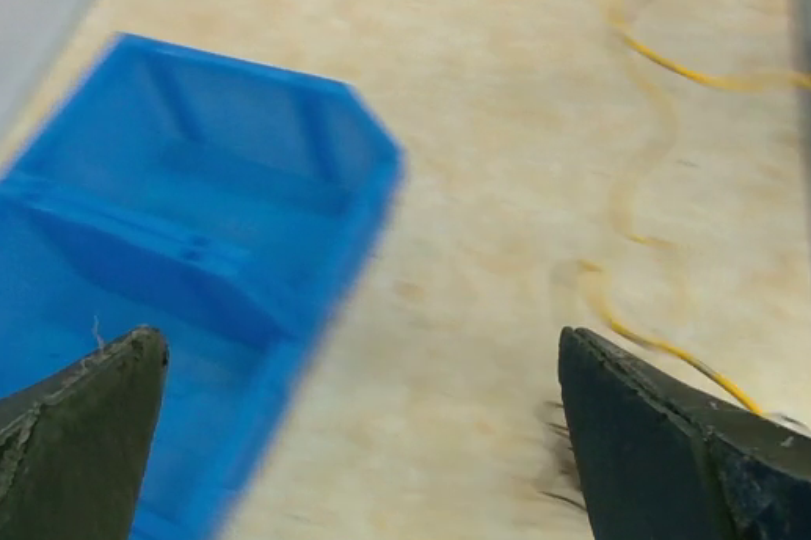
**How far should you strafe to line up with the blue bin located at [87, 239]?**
left: 18.3 centimeters

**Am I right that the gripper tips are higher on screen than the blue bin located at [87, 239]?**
no

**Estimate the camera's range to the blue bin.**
45.4 centimeters

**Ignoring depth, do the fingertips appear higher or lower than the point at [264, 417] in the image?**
higher

